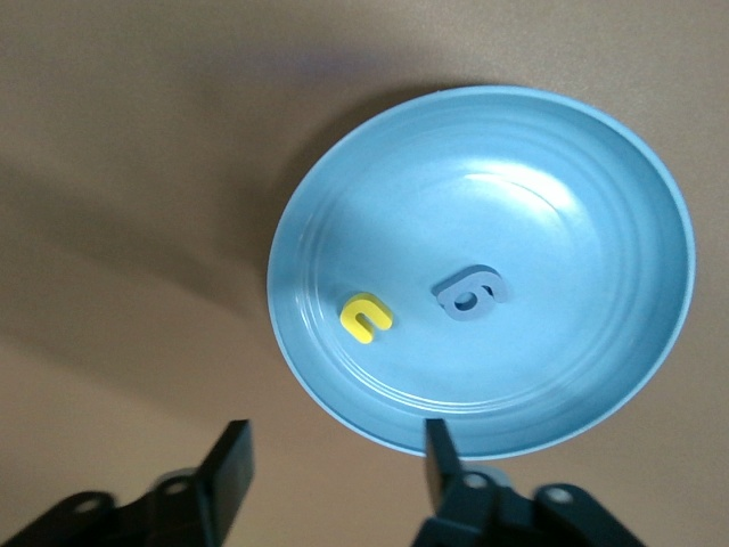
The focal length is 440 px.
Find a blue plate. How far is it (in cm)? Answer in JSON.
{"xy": [592, 376], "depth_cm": 23.4}
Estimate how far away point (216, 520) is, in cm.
11.8
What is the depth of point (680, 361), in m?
0.24
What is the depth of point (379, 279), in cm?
22.8
